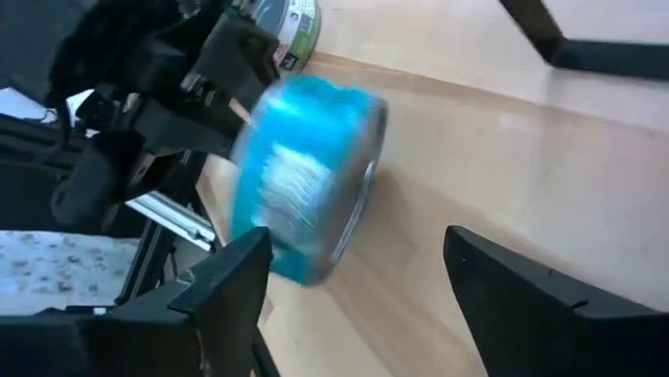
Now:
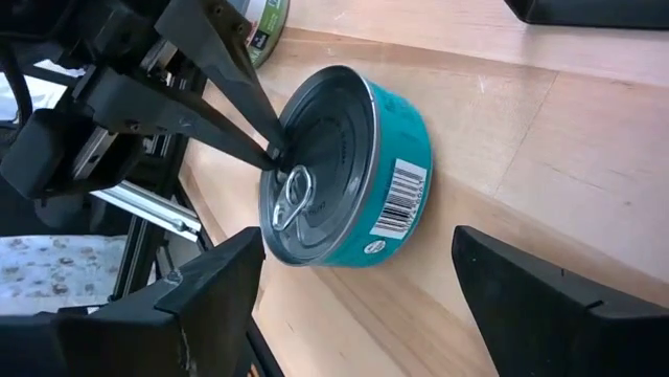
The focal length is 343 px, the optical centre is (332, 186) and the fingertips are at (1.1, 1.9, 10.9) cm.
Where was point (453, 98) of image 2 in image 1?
[475, 132]
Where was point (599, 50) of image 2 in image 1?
[622, 98]
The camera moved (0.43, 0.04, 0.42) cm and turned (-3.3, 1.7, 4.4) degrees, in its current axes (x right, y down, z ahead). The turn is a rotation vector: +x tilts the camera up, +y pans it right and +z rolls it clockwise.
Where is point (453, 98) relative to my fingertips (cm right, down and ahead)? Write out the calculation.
Same point in image 1: (475, 132)
Lens distortion: small
With the camera's turn undone = (475, 132) rotated by (3.3, -1.7, -4.4) degrees = (459, 102)
Shift in x = 459 - 453 = 6 px, too small to triangulate
Depth by eye ≈ 13.8 cm
Right of the camera = (x - centre x) * depth / focal length = (453 - 332) * 13.8 / 343 = 4.9 cm
Down from the camera = (y - centre y) * depth / focal length = (98 - 186) * 13.8 / 343 = -3.5 cm
Offset = (right, down, depth) - fingertips = (4.9, -3.5, 13.8) - (1.1, 1.9, 10.9) = (3.8, -5.4, 2.9) cm
Between the fingers? no
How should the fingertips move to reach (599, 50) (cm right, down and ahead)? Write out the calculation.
Same point in image 1: (622, 98)
Lens distortion: small
With the camera's turn undone = (622, 98) rotated by (3.3, -1.7, -4.4) degrees = (602, 57)
Shift in y = 57 - 50 = 7 px, too small to triangulate
Depth by eye ≈ 10.2 cm
Right of the camera ≈ 8.1 cm
Down from the camera ≈ -4.1 cm
Offset = (right, down, depth) - fingertips = (8.1, -4.1, 10.2) - (1.1, 1.9, 10.9) = (7.0, -6.0, -0.7) cm
Between the fingers? no
